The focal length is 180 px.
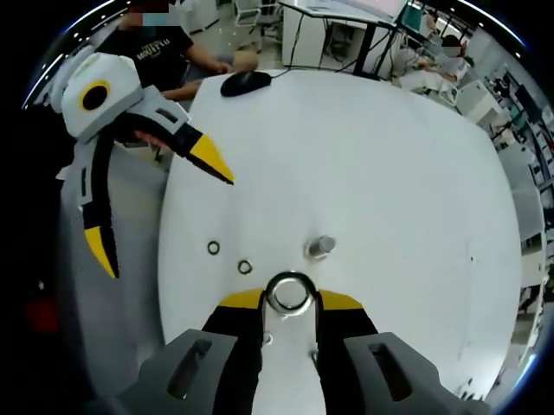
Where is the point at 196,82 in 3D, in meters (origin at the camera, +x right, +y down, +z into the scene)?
(-0.356, -0.533, 0.557)

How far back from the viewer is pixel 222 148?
0.278 meters

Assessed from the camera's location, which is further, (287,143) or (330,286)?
(287,143)

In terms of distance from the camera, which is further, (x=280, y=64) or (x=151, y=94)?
(x=280, y=64)

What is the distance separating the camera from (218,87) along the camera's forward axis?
330mm

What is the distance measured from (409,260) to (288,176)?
0.227 metres

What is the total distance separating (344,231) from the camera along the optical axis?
0.790ft

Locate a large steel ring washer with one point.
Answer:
(287, 293)

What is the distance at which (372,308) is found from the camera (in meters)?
0.209

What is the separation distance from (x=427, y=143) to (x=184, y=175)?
0.493m

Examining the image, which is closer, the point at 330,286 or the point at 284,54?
the point at 330,286

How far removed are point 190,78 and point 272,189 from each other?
2.647 feet

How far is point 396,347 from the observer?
43 mm

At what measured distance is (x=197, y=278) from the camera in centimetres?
21.8

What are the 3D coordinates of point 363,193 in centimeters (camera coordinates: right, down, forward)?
(12.2, -2.8, 25.8)

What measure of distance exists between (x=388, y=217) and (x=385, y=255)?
0.058 metres

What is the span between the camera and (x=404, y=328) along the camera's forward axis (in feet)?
0.643

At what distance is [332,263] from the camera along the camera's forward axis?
0.749ft
